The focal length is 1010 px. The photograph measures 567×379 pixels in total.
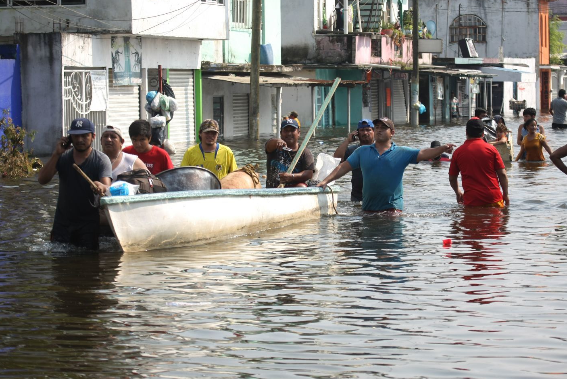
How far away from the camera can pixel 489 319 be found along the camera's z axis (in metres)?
7.60

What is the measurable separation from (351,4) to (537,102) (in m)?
24.2

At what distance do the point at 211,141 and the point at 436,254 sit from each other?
10.5 feet

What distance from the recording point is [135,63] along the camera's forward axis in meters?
27.5

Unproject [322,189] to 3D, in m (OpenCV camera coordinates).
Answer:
(0.53, 0.00, 13.62)

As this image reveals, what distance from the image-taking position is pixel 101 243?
1082 centimetres

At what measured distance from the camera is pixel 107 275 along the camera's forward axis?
947 centimetres

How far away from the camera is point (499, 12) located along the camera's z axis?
220 feet

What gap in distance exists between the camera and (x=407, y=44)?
4936 centimetres

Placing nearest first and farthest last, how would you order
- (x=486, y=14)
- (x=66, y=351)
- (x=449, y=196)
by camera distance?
(x=66, y=351), (x=449, y=196), (x=486, y=14)

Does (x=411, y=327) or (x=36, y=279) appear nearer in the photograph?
(x=411, y=327)

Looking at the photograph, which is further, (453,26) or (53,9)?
(453,26)

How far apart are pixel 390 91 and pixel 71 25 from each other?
87.2 ft

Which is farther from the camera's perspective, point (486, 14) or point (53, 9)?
point (486, 14)

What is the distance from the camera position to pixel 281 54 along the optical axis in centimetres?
4162

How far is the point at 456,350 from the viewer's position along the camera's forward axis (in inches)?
263

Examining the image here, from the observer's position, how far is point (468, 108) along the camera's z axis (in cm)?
5671

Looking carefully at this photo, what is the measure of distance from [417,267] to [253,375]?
418cm

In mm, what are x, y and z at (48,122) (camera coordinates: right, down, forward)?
(-5658, -1615, 24334)

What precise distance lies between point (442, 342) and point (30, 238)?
6.58m

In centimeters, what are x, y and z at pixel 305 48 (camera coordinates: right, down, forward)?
(92, -586, 4208)

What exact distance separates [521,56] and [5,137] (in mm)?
51417

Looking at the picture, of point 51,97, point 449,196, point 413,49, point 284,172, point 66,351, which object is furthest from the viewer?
point 413,49
